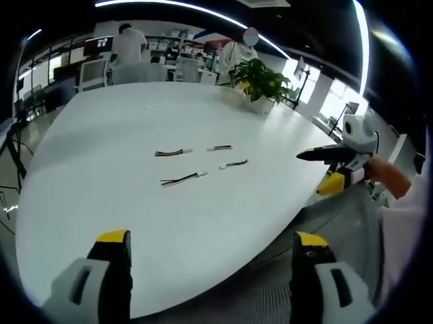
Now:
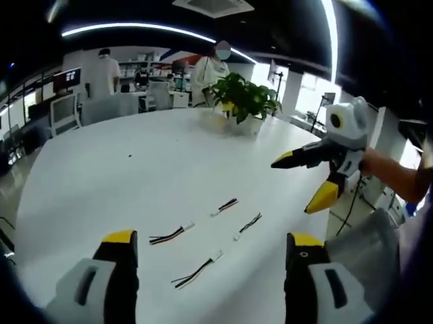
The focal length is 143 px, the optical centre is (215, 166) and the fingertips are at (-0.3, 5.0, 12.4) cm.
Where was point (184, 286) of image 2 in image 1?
[169, 186]
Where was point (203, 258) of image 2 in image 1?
[191, 172]
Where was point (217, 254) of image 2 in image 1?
[203, 172]
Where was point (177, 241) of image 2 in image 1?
[175, 157]
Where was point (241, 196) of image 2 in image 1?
[237, 146]
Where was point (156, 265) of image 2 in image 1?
[154, 169]
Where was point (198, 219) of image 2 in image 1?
[197, 148]
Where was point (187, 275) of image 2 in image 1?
[174, 179]
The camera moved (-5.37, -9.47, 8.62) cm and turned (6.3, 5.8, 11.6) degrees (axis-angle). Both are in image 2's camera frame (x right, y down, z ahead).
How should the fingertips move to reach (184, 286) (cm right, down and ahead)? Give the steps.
Match in image 1: (169, 186)
Lens distortion: too large to triangulate
Depth by eye ≈ 15.1 cm
Right of the camera ≈ -4.6 cm
Down from the camera ≈ 17.8 cm
Offset = (right, down, depth) - fingertips = (-4.6, 17.8, 15.1) - (-0.3, 5.0, 12.4) = (-4.3, 12.8, 2.7) cm
Would closing now pinch that exact spot? no
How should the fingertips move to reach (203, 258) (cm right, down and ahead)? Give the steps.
Match in image 1: (191, 172)
Lens distortion: too large to triangulate
Depth by eye ≈ 19.9 cm
Right of the camera ≈ -1.9 cm
Down from the camera ≈ 15.2 cm
Offset = (right, down, depth) - fingertips = (-1.9, 15.2, 19.9) - (-0.3, 5.0, 12.4) = (-1.6, 10.2, 7.5) cm
Would closing now pinch that exact spot? no
